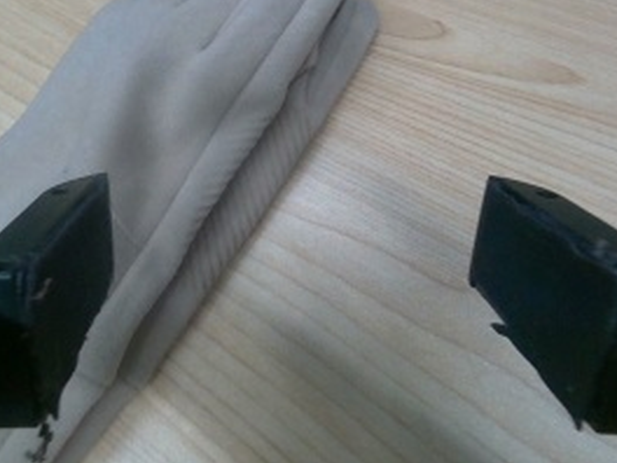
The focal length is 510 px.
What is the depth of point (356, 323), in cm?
15.1
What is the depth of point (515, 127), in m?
0.18
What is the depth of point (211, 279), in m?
0.16
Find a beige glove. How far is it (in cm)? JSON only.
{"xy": [206, 66], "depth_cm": 16.4}
